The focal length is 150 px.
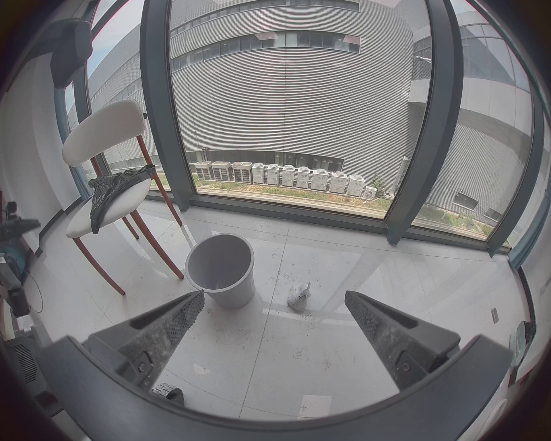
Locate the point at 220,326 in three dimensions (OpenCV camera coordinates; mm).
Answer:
(-211, 408, 486)

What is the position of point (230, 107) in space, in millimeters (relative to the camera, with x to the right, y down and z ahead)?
(-237, -610, 667)

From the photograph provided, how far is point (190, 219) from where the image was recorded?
0.961m

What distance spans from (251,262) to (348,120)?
759mm

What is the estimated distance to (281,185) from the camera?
90.7cm

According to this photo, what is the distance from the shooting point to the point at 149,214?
1.013 m

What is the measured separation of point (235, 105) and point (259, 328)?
3.424ft

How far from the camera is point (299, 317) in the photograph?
0.520 m

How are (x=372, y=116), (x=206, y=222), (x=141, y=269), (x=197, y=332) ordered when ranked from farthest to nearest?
(x=206, y=222), (x=141, y=269), (x=372, y=116), (x=197, y=332)

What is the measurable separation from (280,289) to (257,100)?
2.989 ft

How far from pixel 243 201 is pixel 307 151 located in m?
0.530

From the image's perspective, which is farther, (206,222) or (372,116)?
(206,222)

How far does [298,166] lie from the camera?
0.807 meters

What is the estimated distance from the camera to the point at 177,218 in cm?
87.1

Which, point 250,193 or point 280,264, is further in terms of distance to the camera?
point 250,193

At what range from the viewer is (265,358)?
1.333 feet

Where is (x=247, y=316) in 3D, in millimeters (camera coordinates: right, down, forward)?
(-107, 376, 524)

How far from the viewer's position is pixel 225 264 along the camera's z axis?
55.8 cm

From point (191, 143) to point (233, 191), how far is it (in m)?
0.438

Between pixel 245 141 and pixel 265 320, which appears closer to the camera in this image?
pixel 265 320

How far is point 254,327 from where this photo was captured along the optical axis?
492 mm

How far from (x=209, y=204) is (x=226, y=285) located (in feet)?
2.134

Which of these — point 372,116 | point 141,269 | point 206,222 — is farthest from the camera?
point 206,222
